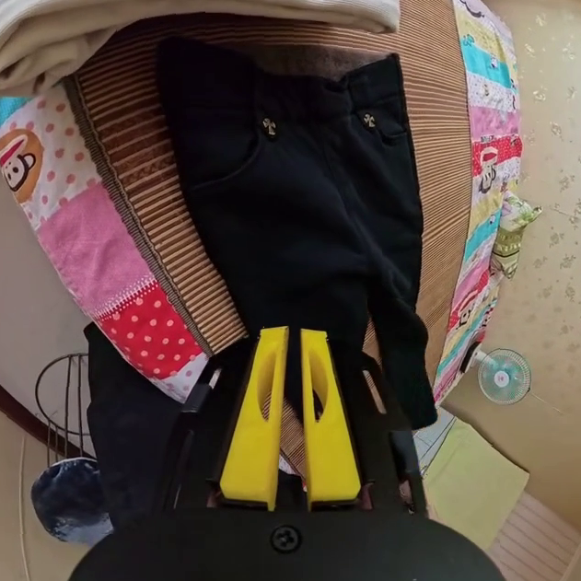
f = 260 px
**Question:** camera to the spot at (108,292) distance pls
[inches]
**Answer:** About 8.8 in.

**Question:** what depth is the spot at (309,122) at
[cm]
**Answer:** About 27.0 cm.

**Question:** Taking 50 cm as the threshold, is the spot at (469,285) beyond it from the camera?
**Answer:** Yes

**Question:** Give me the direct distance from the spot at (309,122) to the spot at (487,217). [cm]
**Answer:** roughly 90.0 cm

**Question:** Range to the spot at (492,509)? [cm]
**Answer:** Maybe 130.2 cm.

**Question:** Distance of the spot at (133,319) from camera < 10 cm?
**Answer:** No

